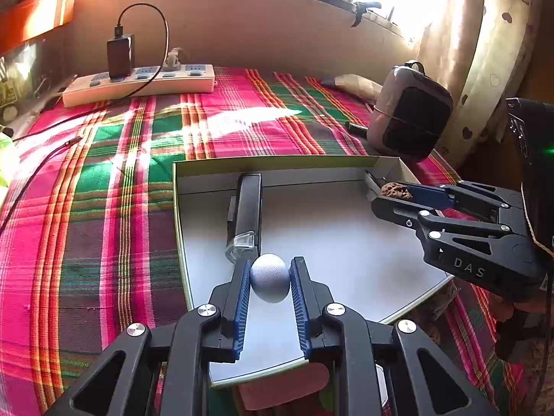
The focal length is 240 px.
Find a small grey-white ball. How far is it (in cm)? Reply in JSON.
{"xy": [270, 277], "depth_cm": 10.9}
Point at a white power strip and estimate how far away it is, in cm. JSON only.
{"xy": [137, 82], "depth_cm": 26.9}
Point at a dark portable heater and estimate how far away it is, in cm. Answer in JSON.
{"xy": [410, 117], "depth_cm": 25.6}
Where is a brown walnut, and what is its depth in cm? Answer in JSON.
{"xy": [396, 190], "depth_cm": 17.4}
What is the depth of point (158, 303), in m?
0.127
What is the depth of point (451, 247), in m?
0.098
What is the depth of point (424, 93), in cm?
23.0
